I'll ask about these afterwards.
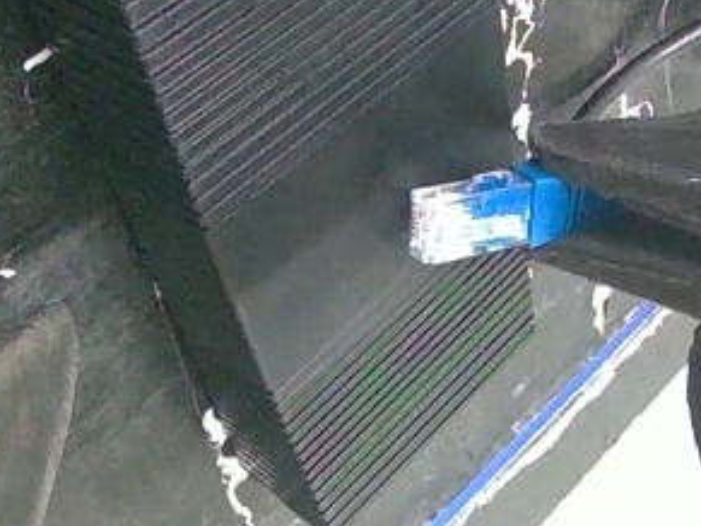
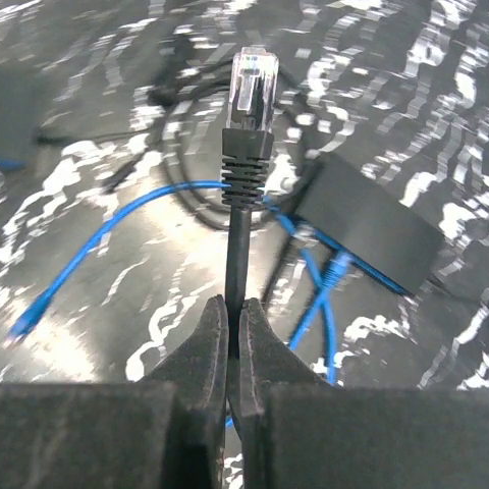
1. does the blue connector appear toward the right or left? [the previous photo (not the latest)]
Right.
